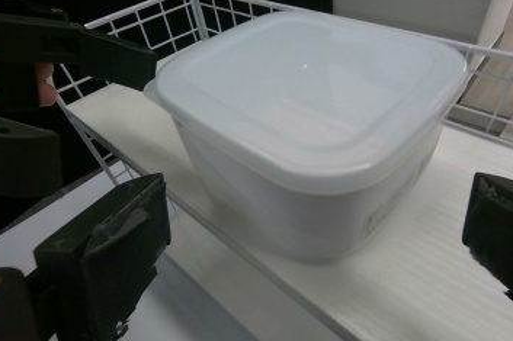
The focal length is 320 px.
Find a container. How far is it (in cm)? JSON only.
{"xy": [308, 116], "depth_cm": 12.6}
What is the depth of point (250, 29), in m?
0.190
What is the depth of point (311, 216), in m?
0.124
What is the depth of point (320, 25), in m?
0.189
